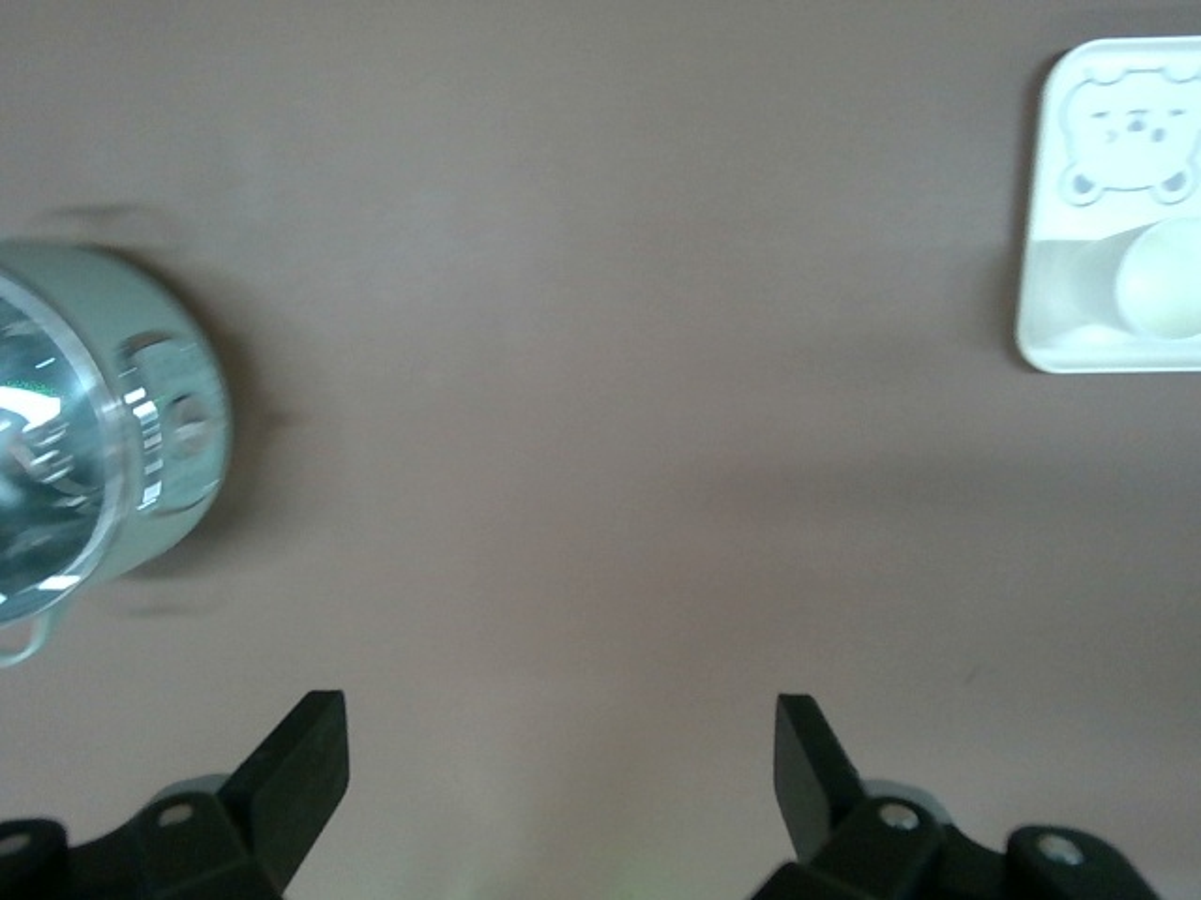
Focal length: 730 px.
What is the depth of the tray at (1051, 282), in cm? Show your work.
Actual size ≈ 22.4 cm
Edges: (1108, 40), (1108, 372)
Size in the image = 372 - 40 = 332 px
Depth = focal length · actual size / size in the image = 730 · 22.4 / 332 = 49.3 cm
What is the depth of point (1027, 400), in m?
0.544
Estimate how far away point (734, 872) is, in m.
0.643
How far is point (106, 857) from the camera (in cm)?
10.4
